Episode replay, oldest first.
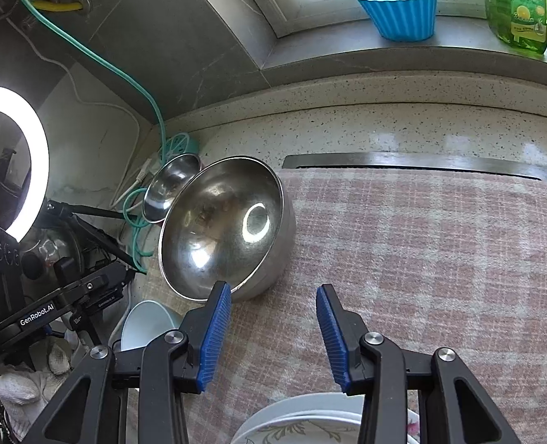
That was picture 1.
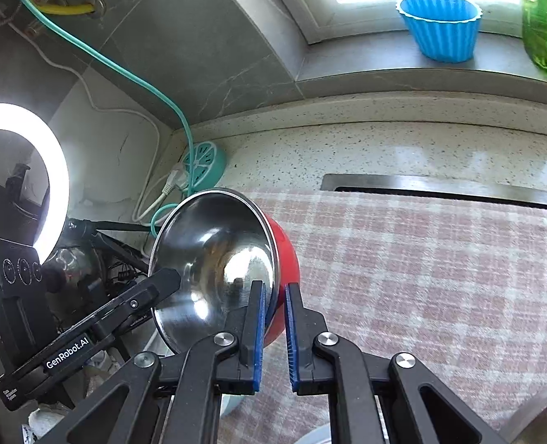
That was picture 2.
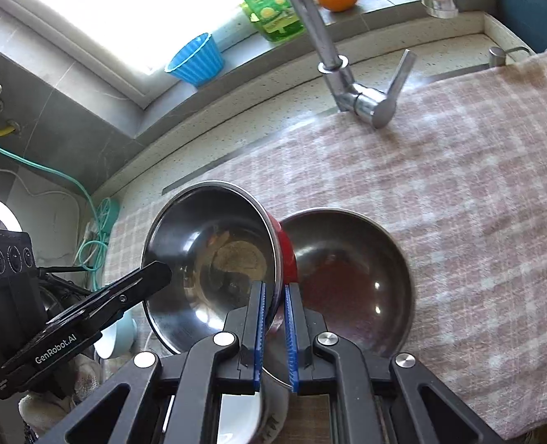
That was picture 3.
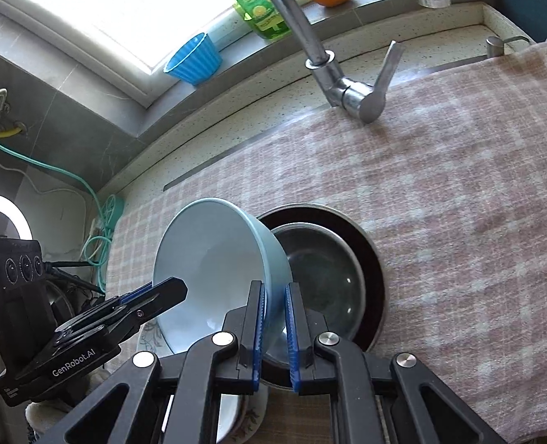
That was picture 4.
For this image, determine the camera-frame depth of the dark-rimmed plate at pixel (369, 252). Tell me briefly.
15.9 cm, roughly.
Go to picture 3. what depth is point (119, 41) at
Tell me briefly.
Depth: 38.6 cm.
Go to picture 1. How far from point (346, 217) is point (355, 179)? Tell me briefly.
Just about 4.5 cm.
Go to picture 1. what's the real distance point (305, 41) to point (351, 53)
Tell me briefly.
Close to 10.1 cm.
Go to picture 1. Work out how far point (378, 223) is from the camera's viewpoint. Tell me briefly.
Around 22.5 cm.
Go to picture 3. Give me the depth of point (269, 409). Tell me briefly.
20.1 cm or so.
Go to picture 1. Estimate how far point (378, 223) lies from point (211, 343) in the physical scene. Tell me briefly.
Looks like 19.3 cm.
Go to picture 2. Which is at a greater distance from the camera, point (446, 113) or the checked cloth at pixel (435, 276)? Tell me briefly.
Point (446, 113) sits farther back.
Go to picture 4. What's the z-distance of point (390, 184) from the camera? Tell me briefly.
Point (390, 184) sits about 23.8 cm away.
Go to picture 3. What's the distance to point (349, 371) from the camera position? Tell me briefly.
About 6.3 cm.
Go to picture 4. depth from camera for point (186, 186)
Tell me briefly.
Estimated at 42.1 cm.
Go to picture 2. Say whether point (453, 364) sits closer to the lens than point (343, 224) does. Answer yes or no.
Yes.
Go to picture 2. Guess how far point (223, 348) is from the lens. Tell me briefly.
Estimated at 7.4 cm.
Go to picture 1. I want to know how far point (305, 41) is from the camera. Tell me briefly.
Looks like 33.0 cm.
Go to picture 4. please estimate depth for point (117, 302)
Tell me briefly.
Maybe 17.7 cm.
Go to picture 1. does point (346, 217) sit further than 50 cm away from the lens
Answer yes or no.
No.
